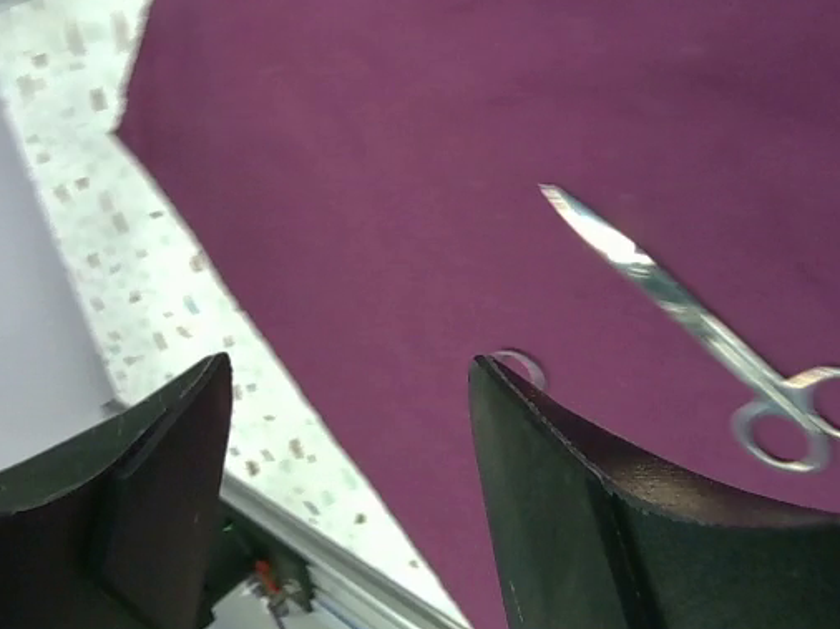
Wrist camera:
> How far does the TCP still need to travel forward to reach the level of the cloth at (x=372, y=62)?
about 7.3 in
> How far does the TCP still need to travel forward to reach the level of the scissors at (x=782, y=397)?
about 1.3 in
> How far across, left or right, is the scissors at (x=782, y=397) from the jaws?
right by 5.9 in
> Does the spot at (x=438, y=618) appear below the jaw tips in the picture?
yes
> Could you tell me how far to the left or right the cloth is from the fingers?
right by 0.4 in
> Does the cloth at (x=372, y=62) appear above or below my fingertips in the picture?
above
